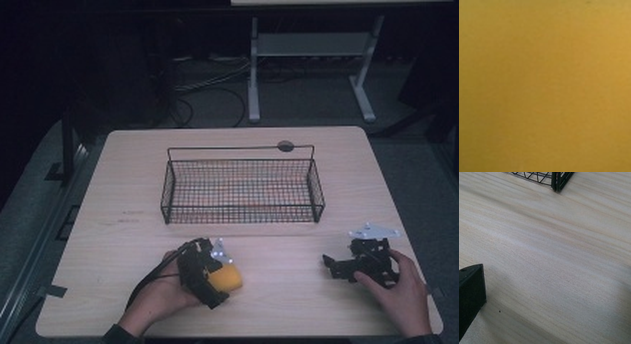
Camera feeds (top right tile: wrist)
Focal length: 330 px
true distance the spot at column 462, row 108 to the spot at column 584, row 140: 3 centimetres.
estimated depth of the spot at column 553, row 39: 8 centimetres.
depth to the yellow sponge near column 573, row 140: 7 centimetres.
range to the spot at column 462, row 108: 7 centimetres.
